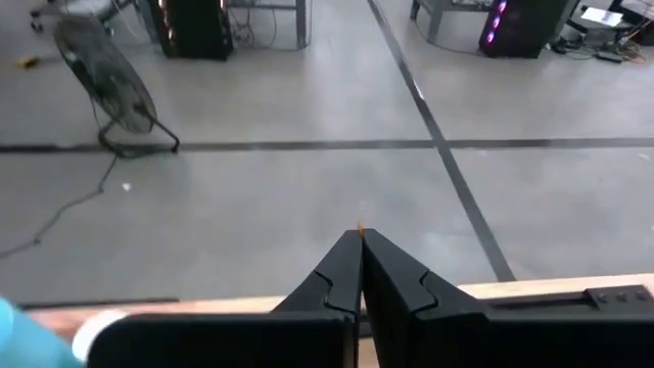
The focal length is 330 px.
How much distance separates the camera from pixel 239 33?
254.2 cm

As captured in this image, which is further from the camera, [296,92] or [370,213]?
[296,92]

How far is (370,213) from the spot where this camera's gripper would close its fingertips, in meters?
1.41

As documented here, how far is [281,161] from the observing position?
1705 mm

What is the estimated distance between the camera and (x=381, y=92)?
2.27 metres

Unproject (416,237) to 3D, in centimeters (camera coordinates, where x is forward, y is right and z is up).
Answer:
(142.6, 35.5, -23.2)

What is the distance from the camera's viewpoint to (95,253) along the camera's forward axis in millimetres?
1260

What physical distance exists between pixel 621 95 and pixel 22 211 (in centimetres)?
370.3

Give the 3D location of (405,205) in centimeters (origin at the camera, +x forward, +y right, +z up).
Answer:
(155.2, 33.3, -10.4)

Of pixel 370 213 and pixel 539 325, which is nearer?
pixel 539 325

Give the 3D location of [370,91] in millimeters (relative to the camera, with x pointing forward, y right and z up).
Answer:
(2266, 250, 630)

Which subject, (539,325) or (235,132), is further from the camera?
(235,132)

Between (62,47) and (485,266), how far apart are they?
1981mm

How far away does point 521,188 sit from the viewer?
1.69 metres

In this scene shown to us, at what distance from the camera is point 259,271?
1259mm

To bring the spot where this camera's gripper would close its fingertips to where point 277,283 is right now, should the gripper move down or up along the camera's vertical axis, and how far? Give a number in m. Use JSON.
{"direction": "down", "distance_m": 0.354}

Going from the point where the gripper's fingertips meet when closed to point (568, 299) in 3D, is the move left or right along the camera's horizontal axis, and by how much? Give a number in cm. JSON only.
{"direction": "right", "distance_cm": 20.9}

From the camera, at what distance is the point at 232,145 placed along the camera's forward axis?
5.778 feet

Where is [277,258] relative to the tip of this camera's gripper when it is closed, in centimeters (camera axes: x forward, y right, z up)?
(119.5, -23.3, -27.4)

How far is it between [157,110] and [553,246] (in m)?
2.17

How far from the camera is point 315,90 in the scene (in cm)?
221.4

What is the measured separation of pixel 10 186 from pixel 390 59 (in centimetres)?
243.7

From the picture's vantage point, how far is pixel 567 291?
12.38 inches

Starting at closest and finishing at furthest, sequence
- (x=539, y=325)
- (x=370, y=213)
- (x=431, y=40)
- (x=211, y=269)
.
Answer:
(x=539, y=325) → (x=211, y=269) → (x=370, y=213) → (x=431, y=40)

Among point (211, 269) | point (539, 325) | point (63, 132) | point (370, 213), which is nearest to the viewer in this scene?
point (539, 325)

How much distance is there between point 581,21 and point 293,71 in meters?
2.75

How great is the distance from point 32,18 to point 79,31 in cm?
201.3
